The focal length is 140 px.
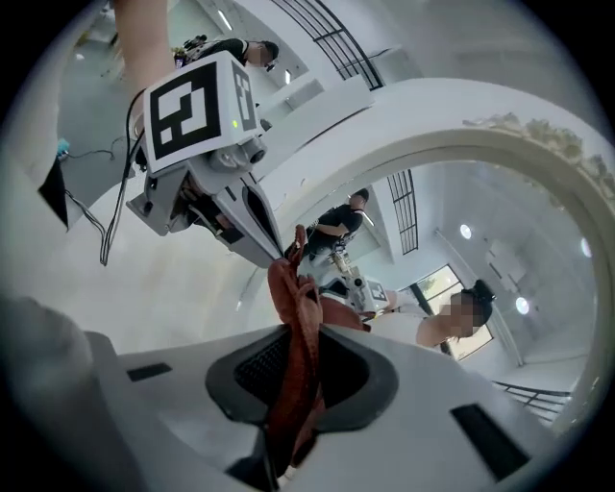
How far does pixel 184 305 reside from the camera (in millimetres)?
241

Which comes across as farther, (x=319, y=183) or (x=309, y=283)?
(x=319, y=183)

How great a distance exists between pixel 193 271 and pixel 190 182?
297 millimetres

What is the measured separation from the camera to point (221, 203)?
9.4 centimetres

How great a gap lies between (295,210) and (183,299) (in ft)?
1.01

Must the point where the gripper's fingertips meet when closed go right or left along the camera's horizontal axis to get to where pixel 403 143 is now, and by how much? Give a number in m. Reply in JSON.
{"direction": "right", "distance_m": 0.183}

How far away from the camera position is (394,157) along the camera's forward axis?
0.744 ft

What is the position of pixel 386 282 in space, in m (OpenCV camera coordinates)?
(3.465, 1.450, 5.815)

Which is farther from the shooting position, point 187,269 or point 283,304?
point 187,269

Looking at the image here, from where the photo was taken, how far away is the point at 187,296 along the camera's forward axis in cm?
25.6

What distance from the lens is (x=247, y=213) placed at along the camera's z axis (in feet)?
0.41

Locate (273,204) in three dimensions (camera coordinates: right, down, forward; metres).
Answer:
(-0.093, -0.124, 0.376)

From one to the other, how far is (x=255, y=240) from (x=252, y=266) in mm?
188

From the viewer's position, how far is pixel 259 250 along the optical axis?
0.13 meters

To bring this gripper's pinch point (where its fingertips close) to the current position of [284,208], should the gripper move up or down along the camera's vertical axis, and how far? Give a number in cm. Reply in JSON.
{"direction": "up", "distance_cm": 14.1}

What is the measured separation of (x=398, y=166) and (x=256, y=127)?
271 mm

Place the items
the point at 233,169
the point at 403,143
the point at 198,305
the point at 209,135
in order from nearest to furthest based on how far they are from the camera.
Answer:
the point at 209,135
the point at 233,169
the point at 403,143
the point at 198,305

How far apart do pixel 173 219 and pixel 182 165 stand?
0.214 ft

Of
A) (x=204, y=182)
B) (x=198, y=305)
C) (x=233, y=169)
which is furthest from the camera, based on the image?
(x=198, y=305)

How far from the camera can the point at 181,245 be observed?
0.955 ft

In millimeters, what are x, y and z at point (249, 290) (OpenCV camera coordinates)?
(-120, 84, 282)

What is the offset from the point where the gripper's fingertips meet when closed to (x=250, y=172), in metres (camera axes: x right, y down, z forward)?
(-0.059, -0.143, 0.043)

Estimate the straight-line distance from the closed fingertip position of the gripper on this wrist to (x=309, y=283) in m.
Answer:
0.03

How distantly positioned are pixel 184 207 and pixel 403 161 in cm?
35.1

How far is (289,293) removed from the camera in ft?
0.37

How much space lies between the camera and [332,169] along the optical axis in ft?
0.88

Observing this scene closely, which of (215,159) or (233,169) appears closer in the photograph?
(215,159)
